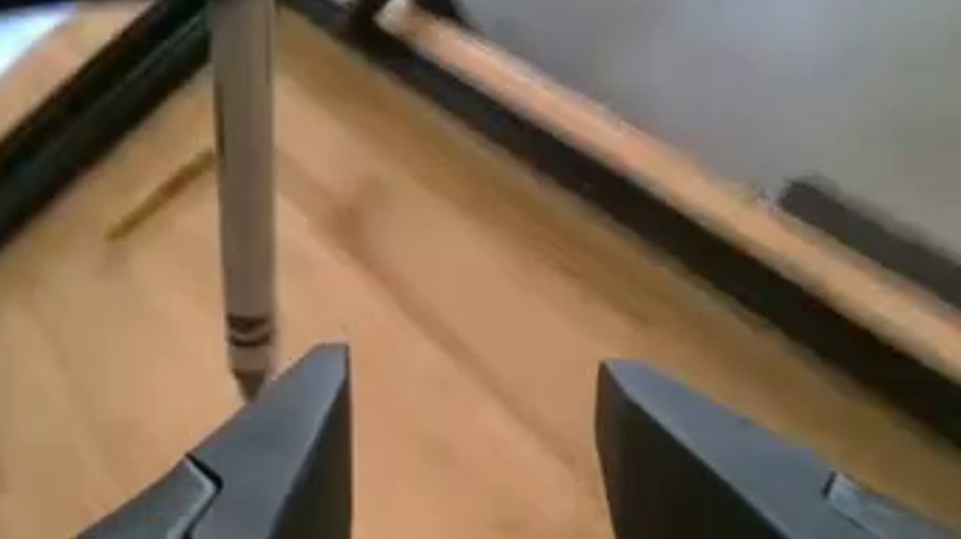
### Along the approach vector, what's the offset from the TCP to the grey crayon at x=242, y=120?
(A) 31 mm (B) 86 mm (C) 51 mm (D) 18 mm
A

### distance left right from fingers to the grey crayon at x=242, y=120?
(A) left 34 mm (B) right 34 mm
A

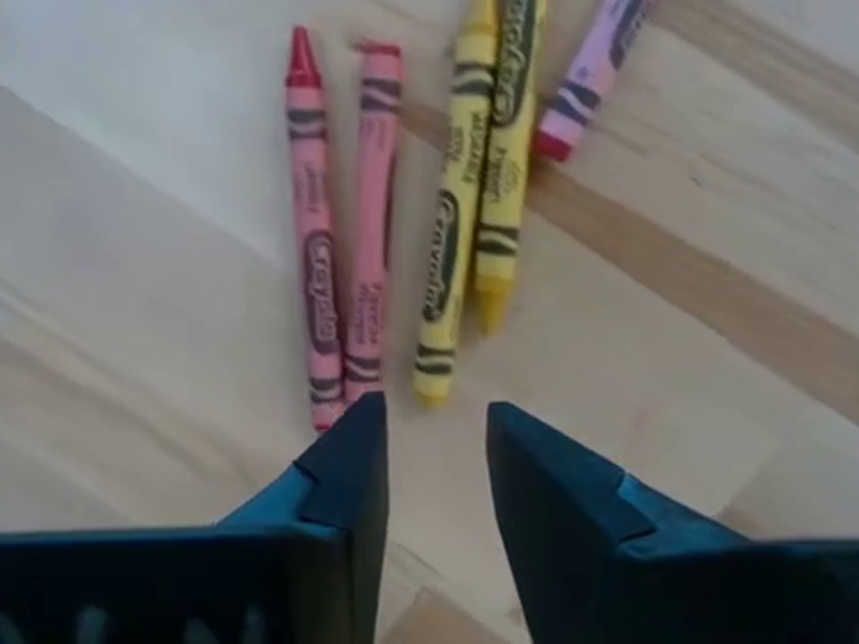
### Along the approach vector, what's the offset from the TCP to the pink crayon at x=371, y=226?
(A) 51 mm (B) 76 mm (C) 114 mm (D) 34 mm
D

### distance left right from fingers to the pink crayon at x=371, y=226?
left 16 mm

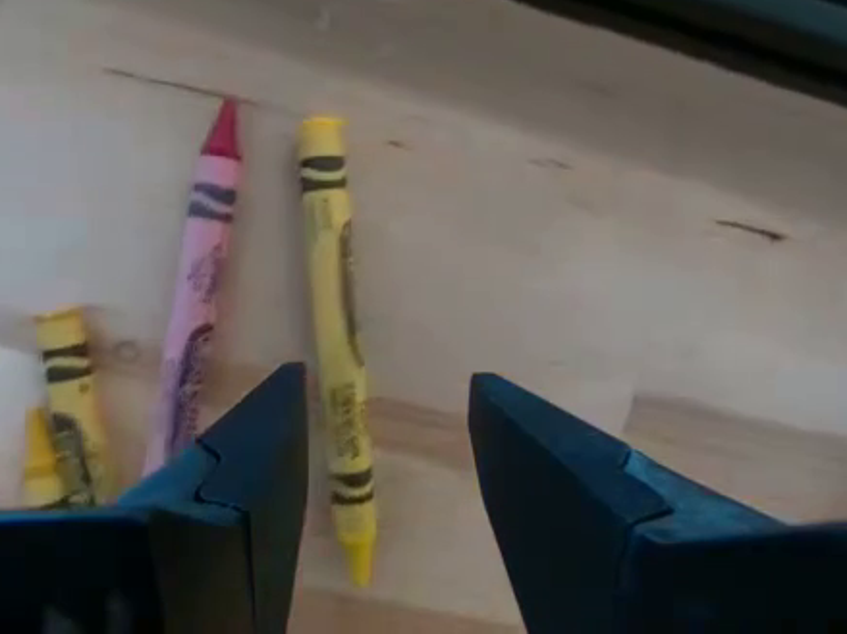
### Along the approach vector, what's the offset from the TCP to the yellow crayon at x=334, y=326?
(A) 18 mm (B) 29 mm
A

### distance left right from fingers to the pink crayon at x=199, y=270?
(A) left 39 mm (B) right 39 mm
A

